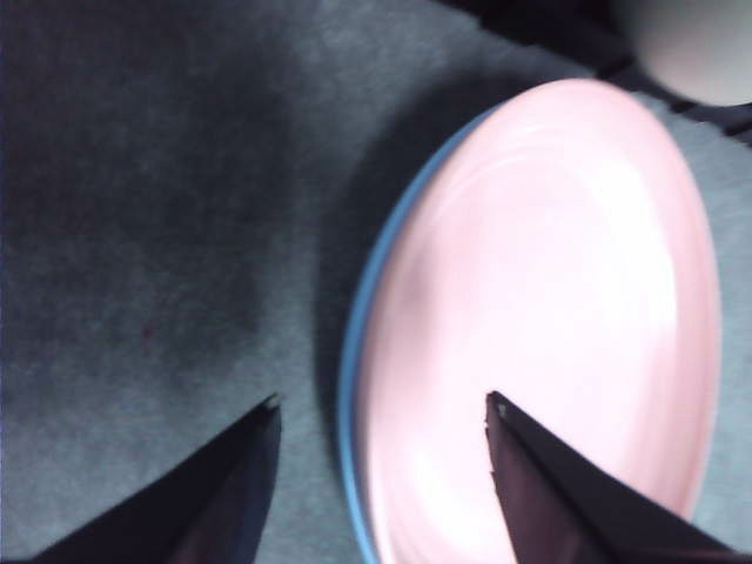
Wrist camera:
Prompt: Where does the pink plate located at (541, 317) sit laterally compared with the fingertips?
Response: Roughly 2.4 inches to the right for the pink plate located at (541, 317).

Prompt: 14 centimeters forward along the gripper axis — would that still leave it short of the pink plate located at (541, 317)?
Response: no

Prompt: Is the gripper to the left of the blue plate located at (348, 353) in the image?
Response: no

